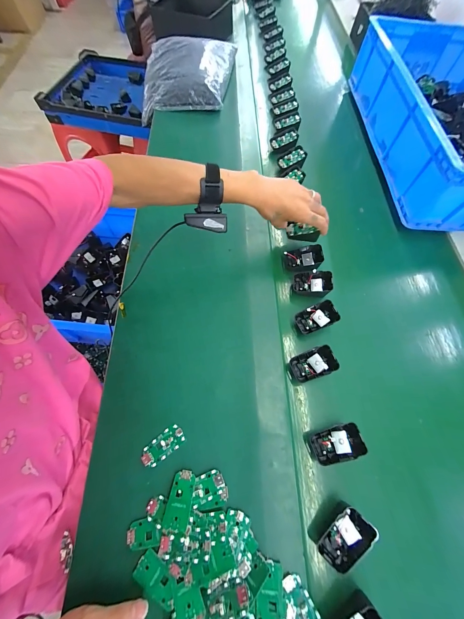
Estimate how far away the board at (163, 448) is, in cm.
36.0
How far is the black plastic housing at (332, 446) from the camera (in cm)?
35.0
